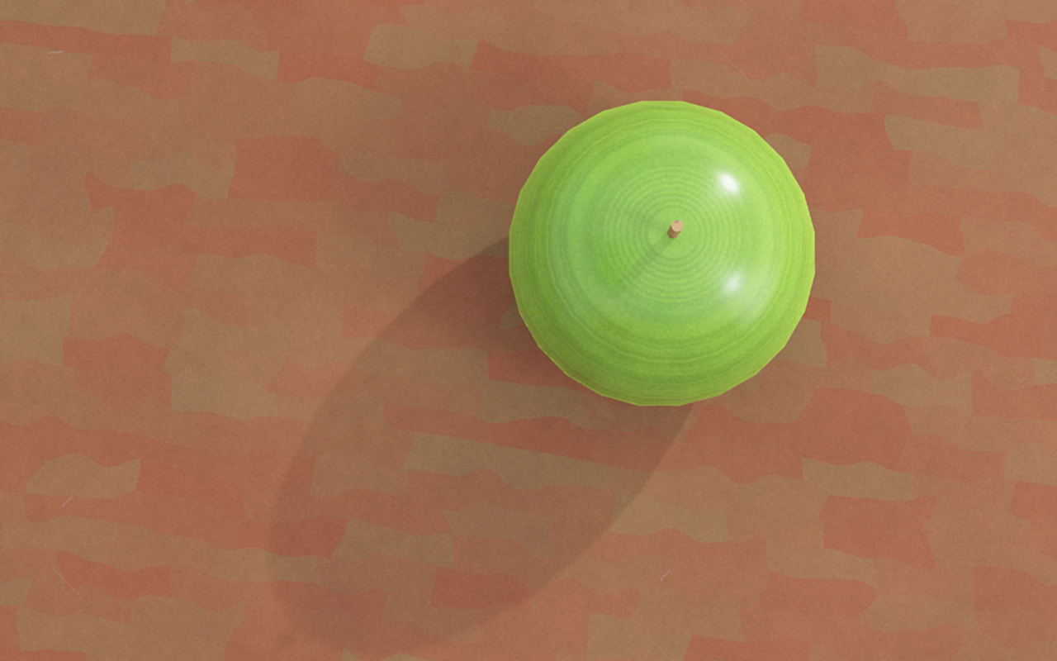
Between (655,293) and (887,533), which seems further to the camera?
(887,533)

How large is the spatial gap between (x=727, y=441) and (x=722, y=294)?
0.236 ft

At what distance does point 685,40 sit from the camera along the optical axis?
410 millimetres

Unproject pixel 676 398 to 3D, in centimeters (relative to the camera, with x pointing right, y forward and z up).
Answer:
(3.4, 35.9, -1.6)

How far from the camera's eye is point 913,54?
41.0cm

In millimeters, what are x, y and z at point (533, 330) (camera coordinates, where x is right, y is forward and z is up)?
(1, 364, 0)

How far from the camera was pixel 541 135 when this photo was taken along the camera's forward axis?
40.8 cm

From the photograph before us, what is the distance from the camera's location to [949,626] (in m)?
0.40

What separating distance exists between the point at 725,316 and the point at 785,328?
0.069 ft

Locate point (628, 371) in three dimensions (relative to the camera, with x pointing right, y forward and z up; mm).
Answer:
(22, 350, -9)

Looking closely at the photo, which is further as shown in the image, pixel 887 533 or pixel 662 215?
pixel 887 533

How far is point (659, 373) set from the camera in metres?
0.35

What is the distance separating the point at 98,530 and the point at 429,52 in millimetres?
151

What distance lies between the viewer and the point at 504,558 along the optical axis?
0.40m

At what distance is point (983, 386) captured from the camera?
0.40 meters

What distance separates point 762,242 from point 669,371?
35 millimetres

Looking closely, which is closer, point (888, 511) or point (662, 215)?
point (662, 215)

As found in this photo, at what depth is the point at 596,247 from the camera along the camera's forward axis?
340mm

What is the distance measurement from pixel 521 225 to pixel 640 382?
0.04m

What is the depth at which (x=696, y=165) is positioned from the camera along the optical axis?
1.121 feet

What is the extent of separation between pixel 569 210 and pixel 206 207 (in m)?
0.11
